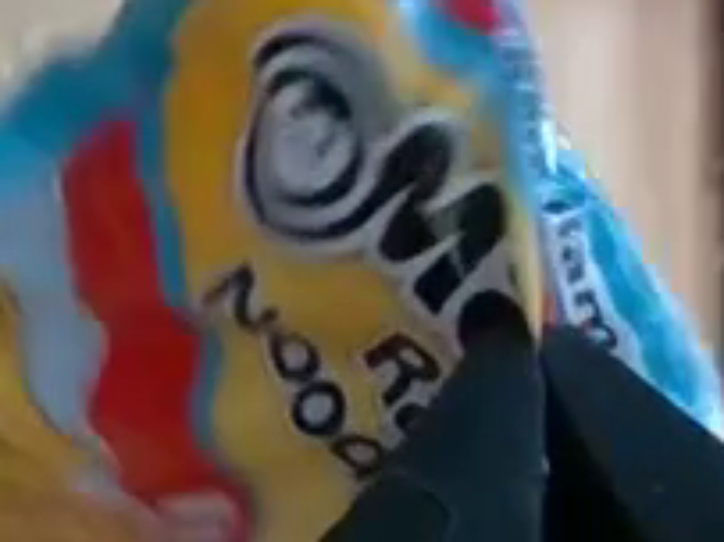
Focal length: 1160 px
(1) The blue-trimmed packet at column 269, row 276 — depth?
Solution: approx. 13 cm
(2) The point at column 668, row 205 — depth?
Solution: approx. 46 cm
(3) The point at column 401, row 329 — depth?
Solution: approx. 13 cm
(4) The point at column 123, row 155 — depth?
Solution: approx. 14 cm
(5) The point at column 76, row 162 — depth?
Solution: approx. 14 cm
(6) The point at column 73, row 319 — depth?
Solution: approx. 14 cm
